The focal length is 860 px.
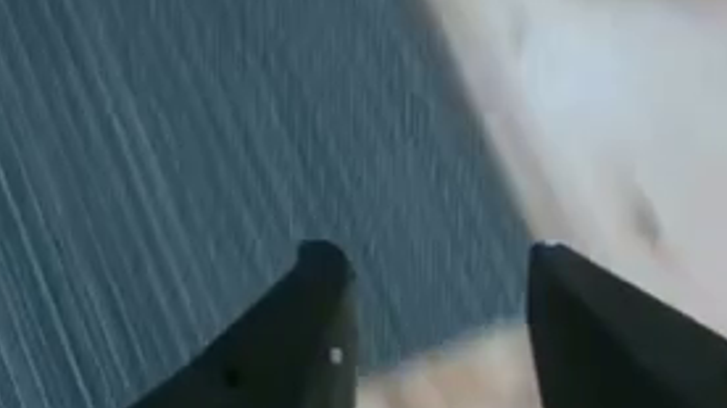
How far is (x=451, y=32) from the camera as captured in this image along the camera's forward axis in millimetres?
287

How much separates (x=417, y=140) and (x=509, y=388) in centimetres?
8.6

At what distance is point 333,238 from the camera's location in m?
0.288

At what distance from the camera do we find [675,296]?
279 mm

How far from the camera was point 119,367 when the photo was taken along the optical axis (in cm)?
29.3

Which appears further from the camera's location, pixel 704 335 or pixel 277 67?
pixel 277 67

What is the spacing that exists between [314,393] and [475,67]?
22.7cm

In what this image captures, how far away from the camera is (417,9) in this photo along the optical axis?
28.8 cm

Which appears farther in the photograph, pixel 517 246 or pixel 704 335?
pixel 517 246

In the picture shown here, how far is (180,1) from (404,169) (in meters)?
0.098

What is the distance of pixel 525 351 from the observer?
28.3cm

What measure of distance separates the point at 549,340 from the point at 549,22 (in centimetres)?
20.5

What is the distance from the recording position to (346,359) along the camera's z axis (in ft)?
0.308

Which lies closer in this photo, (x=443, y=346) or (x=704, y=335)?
(x=704, y=335)

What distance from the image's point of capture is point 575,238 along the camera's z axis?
11.11 inches

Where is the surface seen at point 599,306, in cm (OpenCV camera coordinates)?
(2.4, 1.0, 8.7)

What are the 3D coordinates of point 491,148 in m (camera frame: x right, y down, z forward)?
(0.043, -0.019, 0.285)

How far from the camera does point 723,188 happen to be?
279 mm

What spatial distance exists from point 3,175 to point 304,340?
0.251 m

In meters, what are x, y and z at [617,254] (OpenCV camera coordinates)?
(0.083, 0.016, 0.281)

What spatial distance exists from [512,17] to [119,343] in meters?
0.173
